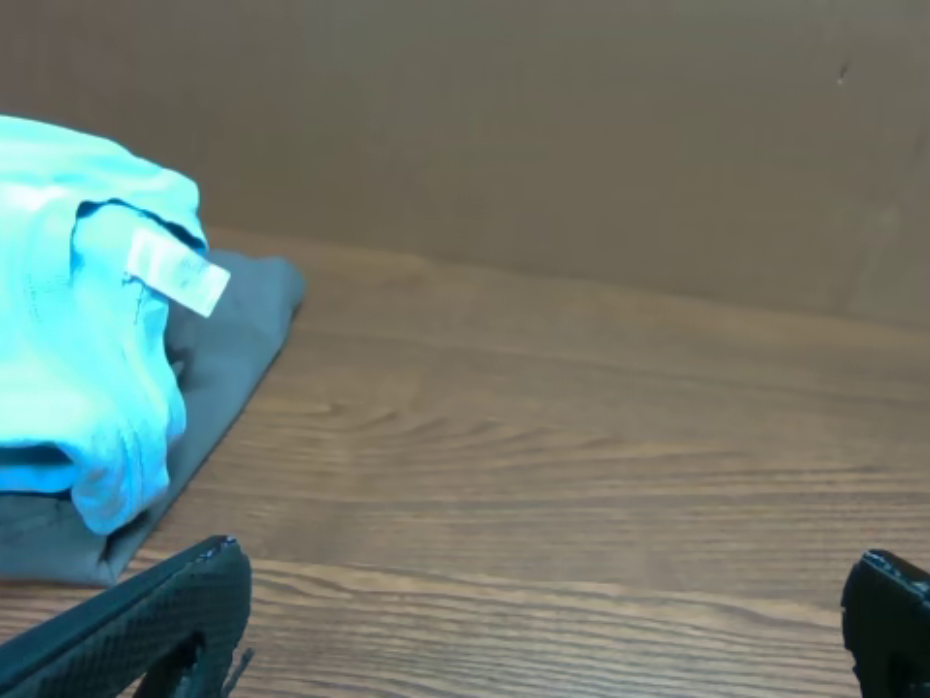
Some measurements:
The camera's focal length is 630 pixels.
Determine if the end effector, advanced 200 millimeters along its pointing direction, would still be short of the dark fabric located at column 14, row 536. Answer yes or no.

no

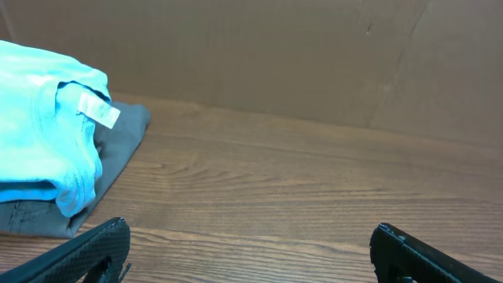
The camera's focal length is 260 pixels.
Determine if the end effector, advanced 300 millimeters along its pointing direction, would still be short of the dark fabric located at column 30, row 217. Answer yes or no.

no

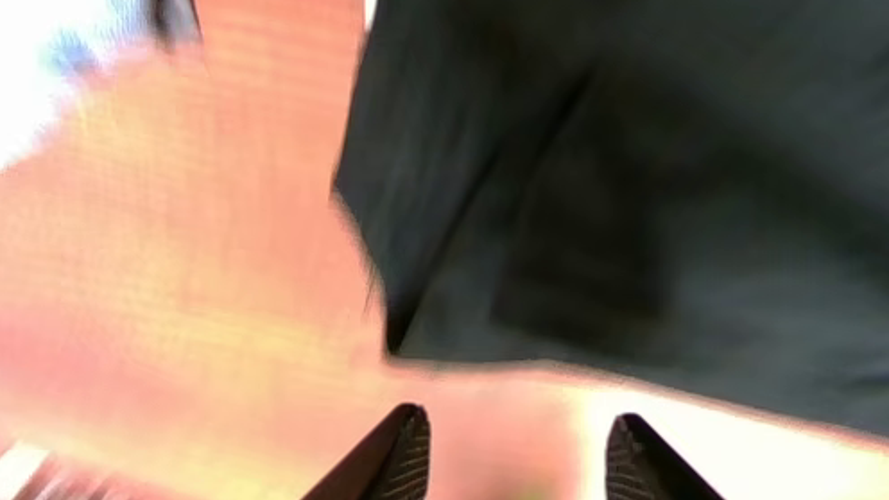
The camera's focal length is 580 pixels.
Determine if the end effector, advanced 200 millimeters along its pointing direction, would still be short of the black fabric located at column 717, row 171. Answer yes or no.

no

